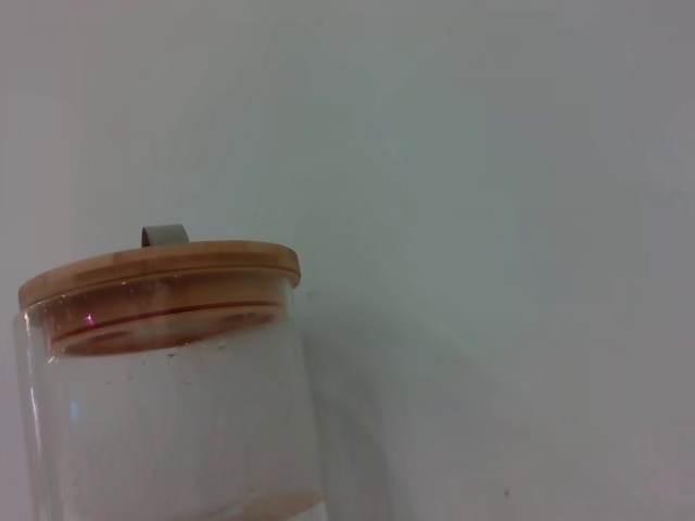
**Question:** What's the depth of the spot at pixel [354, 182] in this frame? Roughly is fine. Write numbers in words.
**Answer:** forty-eight centimetres

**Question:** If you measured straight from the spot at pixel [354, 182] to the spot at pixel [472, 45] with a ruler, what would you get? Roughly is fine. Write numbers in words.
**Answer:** thirteen centimetres

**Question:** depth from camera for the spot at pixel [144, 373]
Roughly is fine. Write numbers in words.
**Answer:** thirty-two centimetres

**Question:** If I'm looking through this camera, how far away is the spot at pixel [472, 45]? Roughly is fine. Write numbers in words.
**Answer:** forty-six centimetres

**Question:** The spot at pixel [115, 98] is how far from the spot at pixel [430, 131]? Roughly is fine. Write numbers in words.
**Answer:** twenty-nine centimetres

